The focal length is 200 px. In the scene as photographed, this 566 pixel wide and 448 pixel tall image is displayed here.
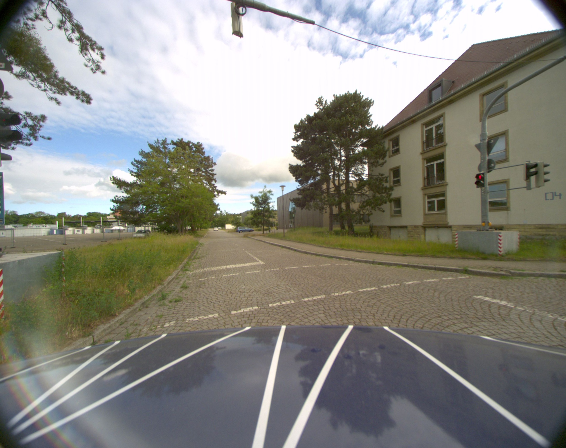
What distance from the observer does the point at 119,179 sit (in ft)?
116

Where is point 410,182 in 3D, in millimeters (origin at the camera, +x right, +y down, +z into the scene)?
(13327, -4592, 21008)

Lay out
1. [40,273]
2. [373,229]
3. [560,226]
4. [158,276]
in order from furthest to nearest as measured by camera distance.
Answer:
1. [373,229]
2. [560,226]
3. [158,276]
4. [40,273]

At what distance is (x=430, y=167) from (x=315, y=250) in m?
16.9

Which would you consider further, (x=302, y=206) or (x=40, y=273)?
(x=302, y=206)

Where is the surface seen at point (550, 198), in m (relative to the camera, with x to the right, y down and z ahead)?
(16.55, -1.71, 12.36)

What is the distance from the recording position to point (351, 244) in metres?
11.8

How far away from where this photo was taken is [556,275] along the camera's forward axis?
5.86 metres

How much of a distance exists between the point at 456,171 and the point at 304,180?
13.5 metres

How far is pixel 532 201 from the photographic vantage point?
13018 millimetres

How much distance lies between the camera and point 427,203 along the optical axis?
64.3 feet

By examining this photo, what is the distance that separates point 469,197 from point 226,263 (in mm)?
19577

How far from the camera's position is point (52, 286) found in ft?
11.4

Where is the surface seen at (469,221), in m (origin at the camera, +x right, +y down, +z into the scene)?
(15.18, -0.35, 16.25)

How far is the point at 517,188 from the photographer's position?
13.6 m

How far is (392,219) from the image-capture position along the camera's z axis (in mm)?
23290

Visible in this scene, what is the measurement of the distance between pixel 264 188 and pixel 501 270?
1132 inches

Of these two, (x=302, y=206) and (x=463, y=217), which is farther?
(x=302, y=206)

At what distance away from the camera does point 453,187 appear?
17241mm

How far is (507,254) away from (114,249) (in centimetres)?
1956

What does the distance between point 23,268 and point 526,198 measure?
23.0 m

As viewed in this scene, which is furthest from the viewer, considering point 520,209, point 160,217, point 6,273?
point 160,217

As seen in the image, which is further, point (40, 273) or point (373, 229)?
point (373, 229)
